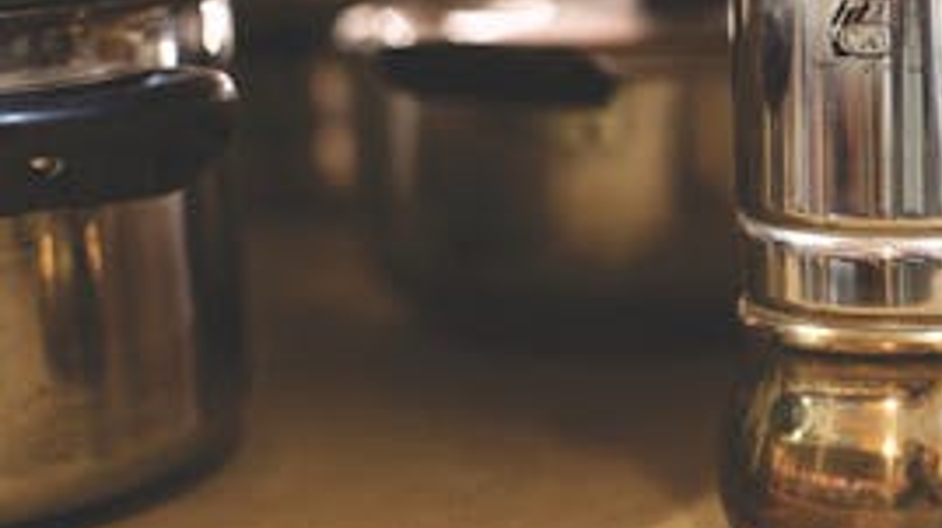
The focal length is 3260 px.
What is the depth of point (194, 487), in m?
0.883
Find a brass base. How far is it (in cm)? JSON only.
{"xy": [912, 463], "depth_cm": 76.6}
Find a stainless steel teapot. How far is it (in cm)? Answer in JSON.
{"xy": [915, 176], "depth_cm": 75.5}
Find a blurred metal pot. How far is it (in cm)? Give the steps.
Pixel: (555, 141)
Edges: (372, 225), (726, 61)
Size in the image = sqrt((726 - 372)^2 + (225 - 61)^2) = 390 px
Physical size ≈ 11.9 cm
Distance from the camera = focal length * physical size / size in the image = 3260 * 11.9 / 390 = 99.5 cm
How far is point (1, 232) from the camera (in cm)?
78.9
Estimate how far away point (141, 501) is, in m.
0.864
